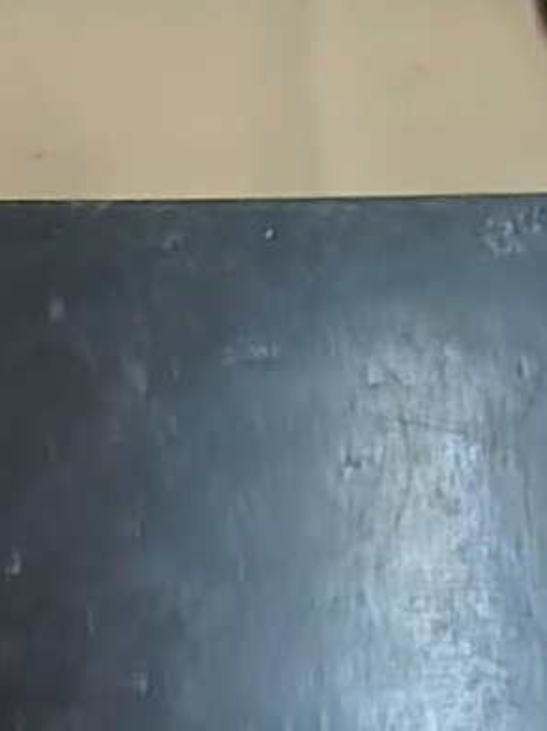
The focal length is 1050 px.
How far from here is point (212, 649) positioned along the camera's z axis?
22.3 centimetres

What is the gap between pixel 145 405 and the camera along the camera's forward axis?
0.789 feet

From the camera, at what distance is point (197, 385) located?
243mm

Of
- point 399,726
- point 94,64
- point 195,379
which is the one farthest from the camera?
point 94,64

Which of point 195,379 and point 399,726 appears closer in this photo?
point 399,726

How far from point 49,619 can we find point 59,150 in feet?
0.426

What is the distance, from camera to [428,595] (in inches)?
9.00

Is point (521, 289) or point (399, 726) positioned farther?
point (521, 289)

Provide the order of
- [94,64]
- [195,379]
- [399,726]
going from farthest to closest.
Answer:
[94,64] > [195,379] > [399,726]

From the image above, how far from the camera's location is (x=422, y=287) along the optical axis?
0.252 metres

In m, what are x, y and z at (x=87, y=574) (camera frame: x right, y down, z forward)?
(-0.039, 0.043, 0.225)

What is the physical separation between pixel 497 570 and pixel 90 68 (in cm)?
17.2

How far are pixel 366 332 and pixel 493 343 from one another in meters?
0.030

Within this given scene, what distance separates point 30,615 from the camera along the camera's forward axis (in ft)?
0.732

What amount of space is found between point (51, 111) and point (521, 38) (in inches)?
5.45

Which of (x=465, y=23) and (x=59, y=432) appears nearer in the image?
(x=59, y=432)

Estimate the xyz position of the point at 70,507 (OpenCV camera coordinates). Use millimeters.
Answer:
(-44, 30, 230)

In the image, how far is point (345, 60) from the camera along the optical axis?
0.300 metres

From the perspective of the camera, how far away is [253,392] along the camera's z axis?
9.55 inches

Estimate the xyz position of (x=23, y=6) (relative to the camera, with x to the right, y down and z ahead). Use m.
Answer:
(-0.073, -0.105, 0.297)

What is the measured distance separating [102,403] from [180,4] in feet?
0.429

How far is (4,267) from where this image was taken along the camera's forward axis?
0.815ft
